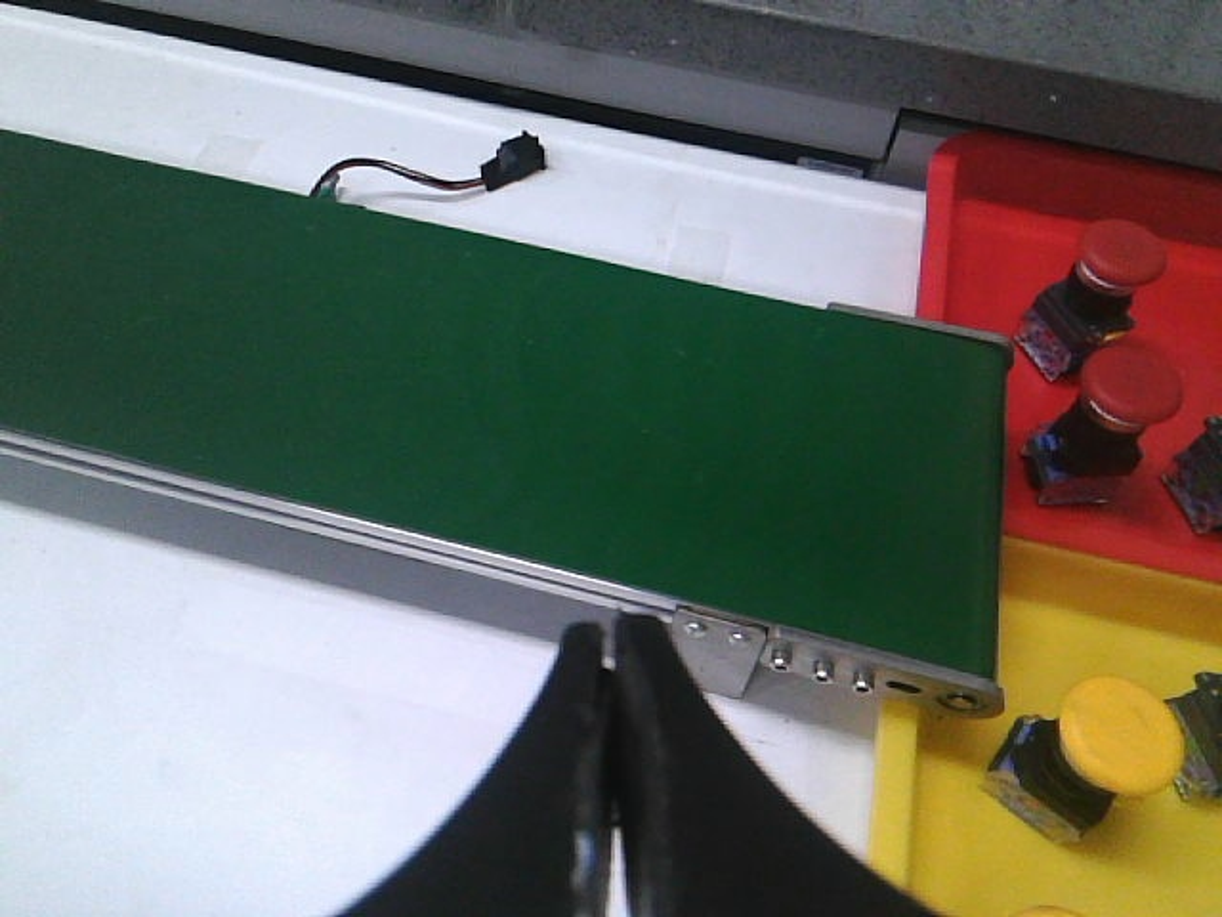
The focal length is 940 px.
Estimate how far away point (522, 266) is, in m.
0.411
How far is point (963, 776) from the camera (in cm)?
36.5
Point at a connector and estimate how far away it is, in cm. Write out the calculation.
Pixel: (520, 157)
Endpoints: (481, 175), (541, 145)
Size in the image = √((541 − 481)² + (175 − 145)²) = 67 px
Real size ≈ 3.9 cm
Depth = focal length × real size / size in the image = 940 × 3.9 / 67 = 54.7 cm
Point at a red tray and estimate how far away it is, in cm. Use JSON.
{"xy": [1012, 201], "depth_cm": 53.4}
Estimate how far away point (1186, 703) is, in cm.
35.3
